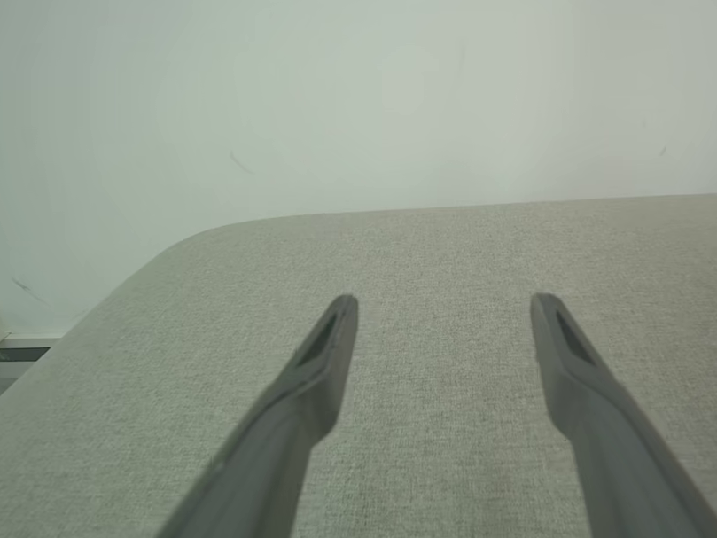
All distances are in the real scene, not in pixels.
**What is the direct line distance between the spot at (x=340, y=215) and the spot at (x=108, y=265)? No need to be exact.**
538 mm

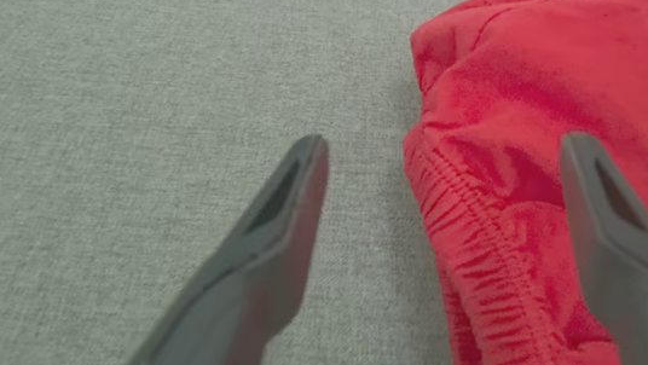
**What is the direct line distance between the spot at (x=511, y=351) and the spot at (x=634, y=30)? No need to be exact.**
100 mm

